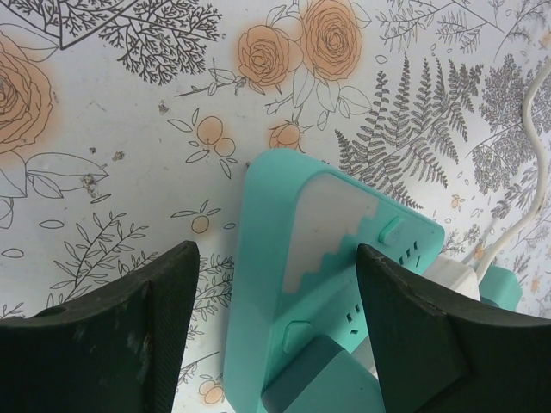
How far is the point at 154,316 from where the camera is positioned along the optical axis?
0.098 meters

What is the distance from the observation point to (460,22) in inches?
8.53

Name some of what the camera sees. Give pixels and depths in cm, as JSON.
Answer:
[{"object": "teal socket", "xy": [301, 241], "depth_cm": 12.4}]

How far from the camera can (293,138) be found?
170 millimetres

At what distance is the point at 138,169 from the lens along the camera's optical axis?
0.136 m

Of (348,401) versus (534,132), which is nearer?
(348,401)

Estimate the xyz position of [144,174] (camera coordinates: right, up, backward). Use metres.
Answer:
(-0.052, 0.013, -0.137)

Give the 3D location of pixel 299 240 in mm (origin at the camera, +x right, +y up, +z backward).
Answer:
(10, -12, -123)

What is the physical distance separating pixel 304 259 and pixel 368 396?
5.7 centimetres

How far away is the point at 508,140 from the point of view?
0.277 m

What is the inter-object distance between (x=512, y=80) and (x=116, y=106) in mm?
288

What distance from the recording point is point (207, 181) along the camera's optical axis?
0.152m

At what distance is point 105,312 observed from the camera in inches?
2.85

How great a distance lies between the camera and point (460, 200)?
0.258 meters

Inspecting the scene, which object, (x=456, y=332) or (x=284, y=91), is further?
(x=284, y=91)

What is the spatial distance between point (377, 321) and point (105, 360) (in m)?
0.082

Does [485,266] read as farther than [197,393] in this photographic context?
Yes

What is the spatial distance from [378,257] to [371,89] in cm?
11.2
